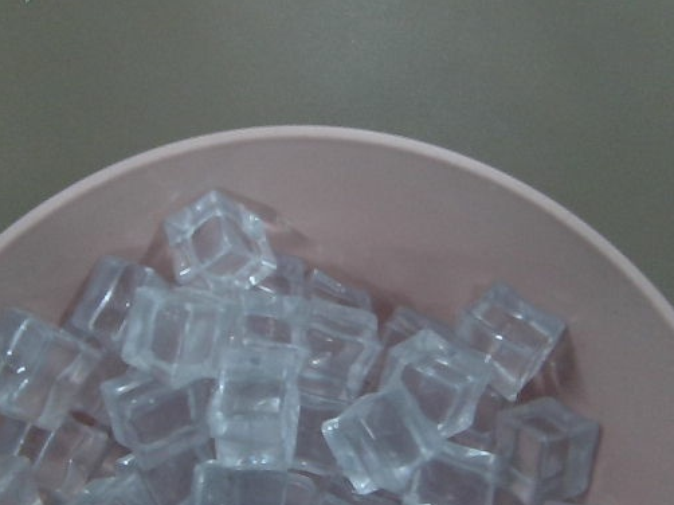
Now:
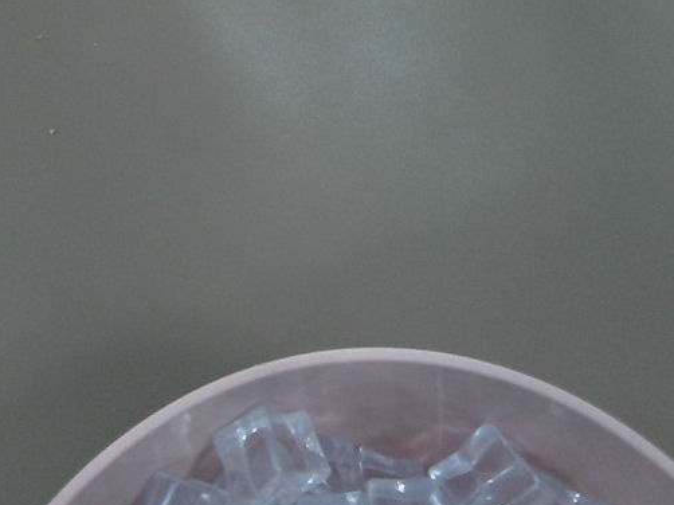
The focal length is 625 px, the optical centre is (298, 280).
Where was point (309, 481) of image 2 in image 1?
[254, 267]
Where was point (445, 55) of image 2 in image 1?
out of view
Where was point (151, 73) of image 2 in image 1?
out of view
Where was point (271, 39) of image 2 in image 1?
out of view
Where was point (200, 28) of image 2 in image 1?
out of view
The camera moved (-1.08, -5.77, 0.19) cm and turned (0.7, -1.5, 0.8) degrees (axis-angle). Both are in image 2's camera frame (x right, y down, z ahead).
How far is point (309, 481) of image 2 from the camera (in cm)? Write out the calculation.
In image 1: (254, 267)
Lens distortion: small
Corrected for the turn = (254, 267) rotated by (-0.7, 1.5, -0.8) degrees = (270, 275)
Parallax in y = 275 - 481 = -206 px
Pixels from centre = 275 - 280 = -5 px
Depth = (focal length · move down - pixels from centre · move ahead) / parallax = (625 · (-5.77) - (-5) · 0.19) / (-206) = (-3606.25 - (-0.95)) / (-206) = -3605.3 / (-206) = 17.5 cm
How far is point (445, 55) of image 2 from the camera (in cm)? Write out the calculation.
In image 1: out of view, so can't triangulate
Depth ≈ 31.6 cm
